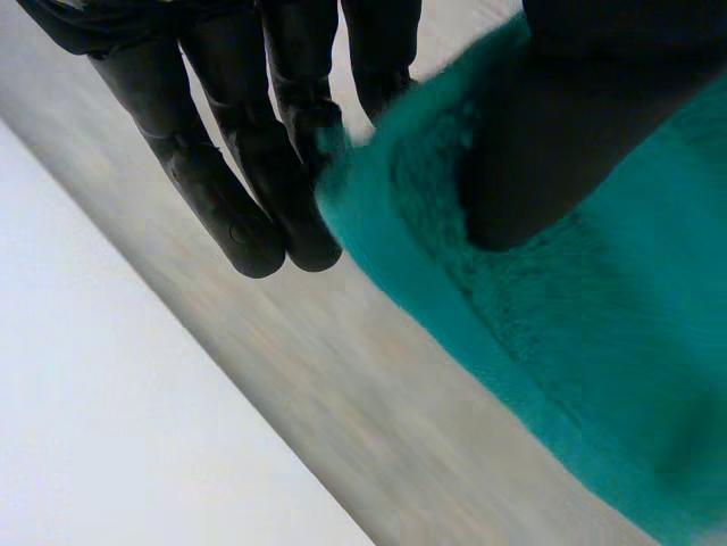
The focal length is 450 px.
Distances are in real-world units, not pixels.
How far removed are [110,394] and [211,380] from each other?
0.454 feet

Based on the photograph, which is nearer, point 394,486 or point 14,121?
point 394,486

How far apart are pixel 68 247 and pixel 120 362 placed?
18.0 cm

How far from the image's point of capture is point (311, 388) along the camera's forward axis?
1.783 feet

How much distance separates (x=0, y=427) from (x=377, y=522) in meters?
0.509

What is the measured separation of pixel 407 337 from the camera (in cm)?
52.4

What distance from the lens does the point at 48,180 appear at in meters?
0.633

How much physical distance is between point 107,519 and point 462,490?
1.454 feet

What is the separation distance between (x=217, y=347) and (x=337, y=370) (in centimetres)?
16.3

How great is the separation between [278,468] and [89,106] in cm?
58.0

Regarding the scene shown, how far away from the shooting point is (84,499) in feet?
1.849

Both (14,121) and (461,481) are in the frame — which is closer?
(461,481)

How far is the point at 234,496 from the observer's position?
0.538 metres

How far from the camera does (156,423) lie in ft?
1.849

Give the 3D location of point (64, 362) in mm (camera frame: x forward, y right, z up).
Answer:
(588, -400, -114)

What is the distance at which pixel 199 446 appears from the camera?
553 mm

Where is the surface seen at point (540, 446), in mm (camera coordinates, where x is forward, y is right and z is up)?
(486, 193, -186)

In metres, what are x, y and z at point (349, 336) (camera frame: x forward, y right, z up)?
(0.538, -0.018, -0.071)

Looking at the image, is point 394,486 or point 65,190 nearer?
point 394,486

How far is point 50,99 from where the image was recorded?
667mm

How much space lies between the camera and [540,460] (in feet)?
1.591
